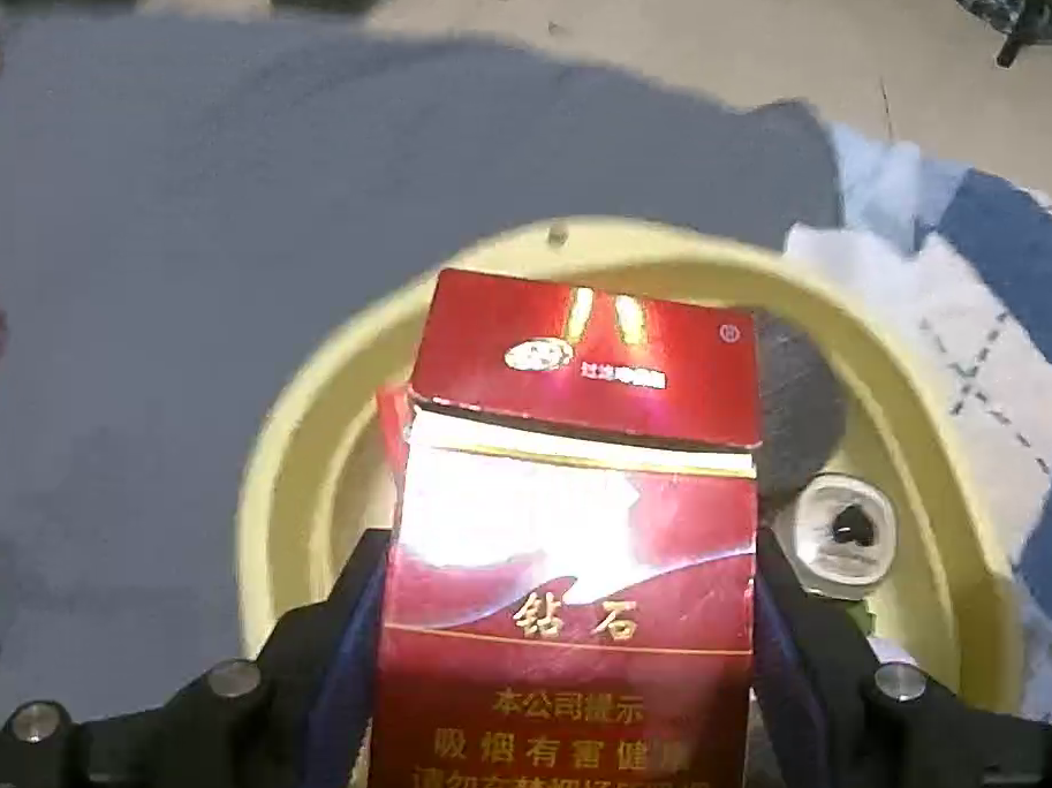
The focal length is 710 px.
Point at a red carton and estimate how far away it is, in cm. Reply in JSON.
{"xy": [566, 643], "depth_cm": 8.9}
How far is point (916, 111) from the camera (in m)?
1.164
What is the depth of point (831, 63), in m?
1.197
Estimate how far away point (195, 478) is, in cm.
23.7
